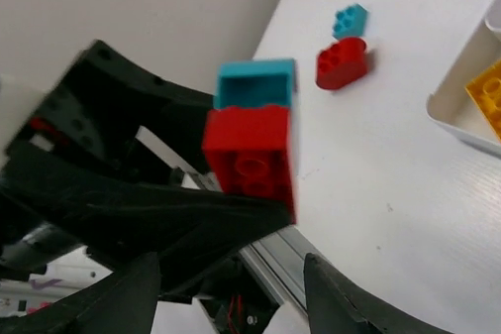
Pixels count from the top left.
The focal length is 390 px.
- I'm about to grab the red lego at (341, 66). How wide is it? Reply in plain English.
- About 56 millimetres.
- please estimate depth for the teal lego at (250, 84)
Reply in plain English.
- That's 162 millimetres.
